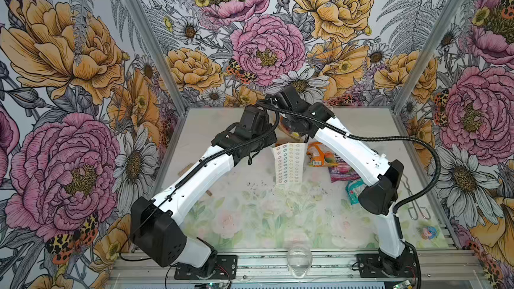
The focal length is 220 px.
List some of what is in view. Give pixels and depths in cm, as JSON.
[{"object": "white printed paper bag", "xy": [289, 157], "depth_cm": 81.4}, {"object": "aluminium front rail", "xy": [340, 275], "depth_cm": 74.5}, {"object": "small colourful toy", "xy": [429, 233], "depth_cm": 77.4}, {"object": "clear glass bowl", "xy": [299, 256], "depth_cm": 78.9}]
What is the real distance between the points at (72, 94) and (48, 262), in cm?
42.5
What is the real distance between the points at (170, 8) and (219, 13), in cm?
18.9
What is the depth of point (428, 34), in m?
0.96
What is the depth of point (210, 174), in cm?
49.2
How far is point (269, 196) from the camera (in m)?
0.92
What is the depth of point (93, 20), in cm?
67.6
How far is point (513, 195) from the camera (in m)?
0.66
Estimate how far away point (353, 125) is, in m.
1.17
